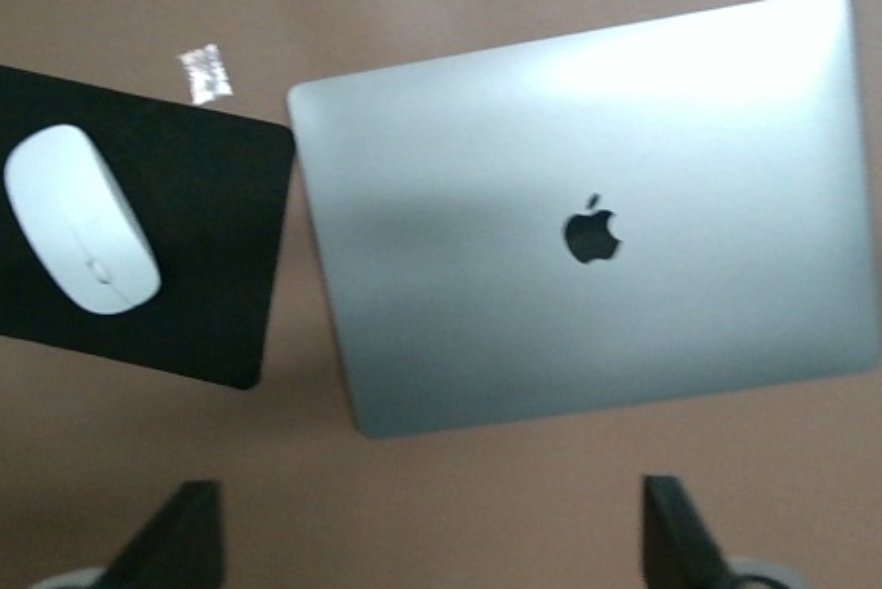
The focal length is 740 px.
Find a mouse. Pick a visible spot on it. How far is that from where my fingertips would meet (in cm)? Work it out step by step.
Where the fingertips would meet: at (435, 497), depth ≈ 16.4 cm
Mouse: at (71, 210), depth ≈ 41.0 cm
Forward = object depth − fingertip depth = 41.0 − 16.4 = 24.6 cm
Right of the fingertips ≈ -22.0 cm
Down from the fingertips ≈ -6.6 cm
Distance = √(forward² + right² + down²) = √(24.6² + (-22.0)² + (-6.6)²) = 33.7 cm
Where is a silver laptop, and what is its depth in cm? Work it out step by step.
Location: (610, 218)
Edge pixels: (325, 269), (866, 176)
Apparent size = √((866 − 325)² + (269 − 176)²) = 549 px
Physical size ≈ 30.3 cm
Depth = focal length × physical size / apparent size = 740 × 30.3 / 549 = 40.8 cm
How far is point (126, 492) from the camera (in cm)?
46.2
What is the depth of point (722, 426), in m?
0.432
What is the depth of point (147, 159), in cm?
42.6
